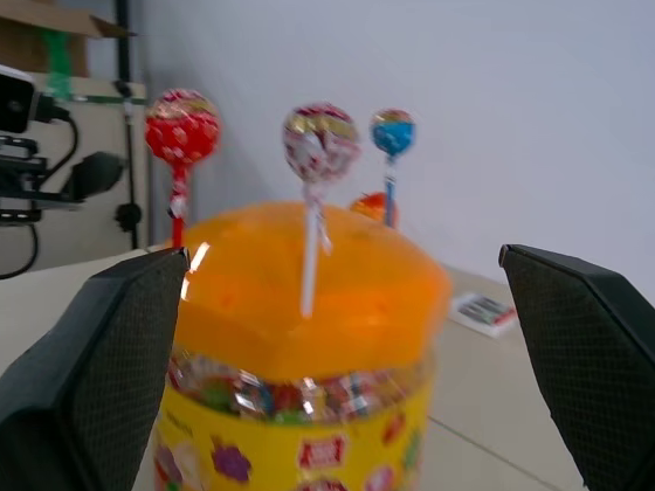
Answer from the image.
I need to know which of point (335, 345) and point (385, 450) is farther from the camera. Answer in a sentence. Between point (385, 450) and point (335, 345), the one that lies farther from the camera is point (385, 450).
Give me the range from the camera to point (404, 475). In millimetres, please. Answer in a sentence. Point (404, 475) is at a depth of 218 mm.
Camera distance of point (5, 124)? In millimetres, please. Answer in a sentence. Relative to the camera, point (5, 124) sits at a depth of 312 mm.
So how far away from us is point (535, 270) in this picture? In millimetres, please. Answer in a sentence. In this image, the depth of point (535, 270) is roughly 89 mm.
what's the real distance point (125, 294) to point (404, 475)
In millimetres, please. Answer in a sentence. The real-world distance between point (125, 294) and point (404, 475) is approximately 191 mm.
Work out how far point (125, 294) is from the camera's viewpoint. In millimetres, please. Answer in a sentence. From the lens, point (125, 294) is about 71 mm away.
